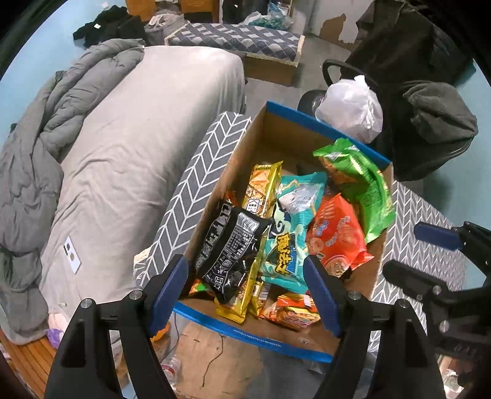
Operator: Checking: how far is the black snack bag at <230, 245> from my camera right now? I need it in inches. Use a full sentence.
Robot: From where the picture was taken, the black snack bag at <230, 245> is about 7.8 inches away.
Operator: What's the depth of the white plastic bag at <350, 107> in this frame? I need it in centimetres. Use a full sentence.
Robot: Relative to the camera, the white plastic bag at <350, 107> sits at a depth of 48.2 centimetres.
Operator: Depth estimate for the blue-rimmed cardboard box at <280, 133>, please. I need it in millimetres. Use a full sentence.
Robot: From where the picture was taken, the blue-rimmed cardboard box at <280, 133> is about 295 millimetres away.
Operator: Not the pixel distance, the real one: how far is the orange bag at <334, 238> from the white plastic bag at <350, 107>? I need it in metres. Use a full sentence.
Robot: From the orange bag at <334, 238> to the white plastic bag at <350, 107> it is 0.523 metres.
